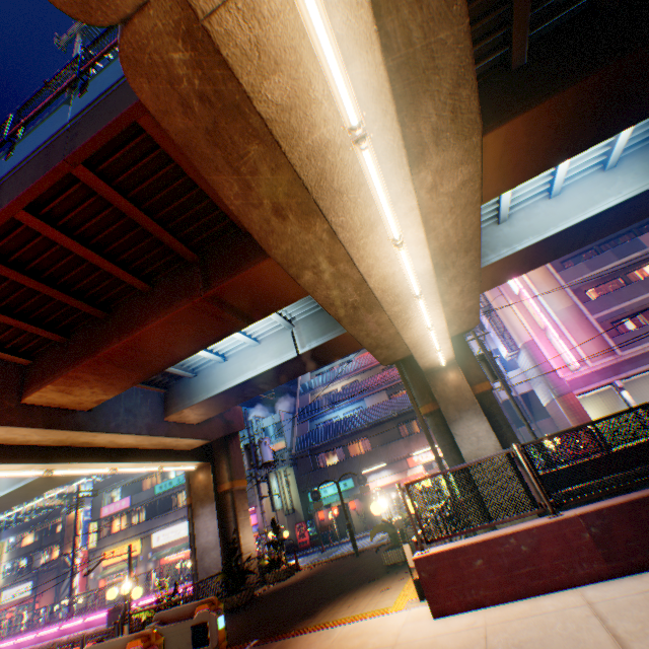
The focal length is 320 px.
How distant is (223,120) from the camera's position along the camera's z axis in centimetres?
480

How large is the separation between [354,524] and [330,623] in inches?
874

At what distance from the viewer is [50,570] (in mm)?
41000

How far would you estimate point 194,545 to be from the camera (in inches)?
675

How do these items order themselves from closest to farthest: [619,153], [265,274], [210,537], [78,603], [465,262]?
[265,274] < [465,262] < [619,153] < [210,537] < [78,603]

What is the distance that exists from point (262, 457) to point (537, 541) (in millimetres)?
18769

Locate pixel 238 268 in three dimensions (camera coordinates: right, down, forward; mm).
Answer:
(-2179, -1431, 8250)

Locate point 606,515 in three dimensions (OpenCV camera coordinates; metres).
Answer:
(4.71, 3.18, 5.41)

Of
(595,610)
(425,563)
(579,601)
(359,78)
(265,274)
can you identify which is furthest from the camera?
(265,274)

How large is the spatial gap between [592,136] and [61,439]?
59.0 ft

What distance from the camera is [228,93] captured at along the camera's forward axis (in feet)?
15.0

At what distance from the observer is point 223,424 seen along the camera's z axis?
59.4 feet

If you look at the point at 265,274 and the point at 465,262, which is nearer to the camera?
the point at 265,274

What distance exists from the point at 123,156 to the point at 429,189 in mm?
6323

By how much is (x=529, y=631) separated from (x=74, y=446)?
14446 mm

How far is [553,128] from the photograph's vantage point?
6.98m

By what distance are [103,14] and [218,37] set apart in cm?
194

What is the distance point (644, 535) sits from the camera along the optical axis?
516 centimetres

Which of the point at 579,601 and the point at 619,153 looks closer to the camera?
the point at 579,601

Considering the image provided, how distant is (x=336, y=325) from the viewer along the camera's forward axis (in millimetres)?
12805

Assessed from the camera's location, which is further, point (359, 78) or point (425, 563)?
point (425, 563)

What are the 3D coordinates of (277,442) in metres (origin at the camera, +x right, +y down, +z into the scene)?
(-4.84, 12.13, 33.31)

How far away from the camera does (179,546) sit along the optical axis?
31797 mm
